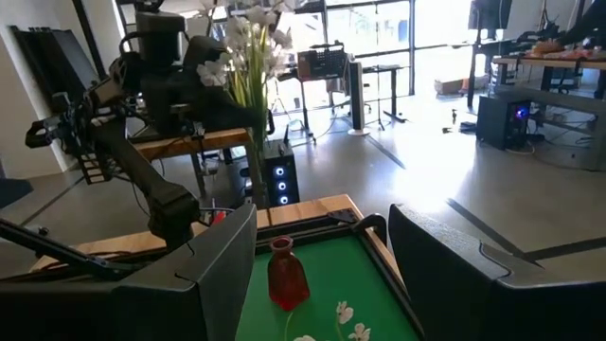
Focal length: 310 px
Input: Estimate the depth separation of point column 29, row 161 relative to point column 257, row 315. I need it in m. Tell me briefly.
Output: Roughly 3.22 m.
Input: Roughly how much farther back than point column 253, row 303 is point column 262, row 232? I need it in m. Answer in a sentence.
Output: My estimate is 0.18 m.
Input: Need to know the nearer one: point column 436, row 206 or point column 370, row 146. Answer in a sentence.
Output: The nearer one is point column 436, row 206.
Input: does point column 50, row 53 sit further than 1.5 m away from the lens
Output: yes
